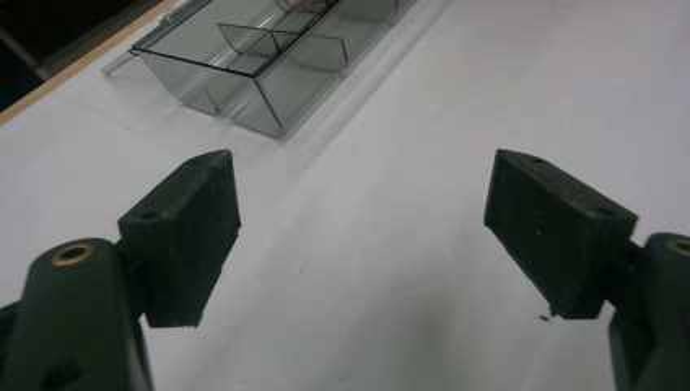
A string stretched from the spot at pixel column 615, row 51 to the spot at pixel column 471, row 132 would measure 8.9 cm.
The spot at pixel column 615, row 51 is more remote from the camera than the spot at pixel column 160, row 277 by 10.7 cm.
Going straight from the spot at pixel column 568, row 166 to the spot at pixel column 401, row 230 covers 7.5 cm.
The spot at pixel column 7, row 111 is at a depth of 38.2 cm.
In the real scene, the spot at pixel column 160, row 277 and the spot at pixel column 7, row 111 are separated by 46.5 cm, point to point.
The camera sees the spot at pixel column 471, row 132 at a depth of 17.2 cm.
The camera is separated from the spot at pixel column 568, row 166 by 14.7 cm.
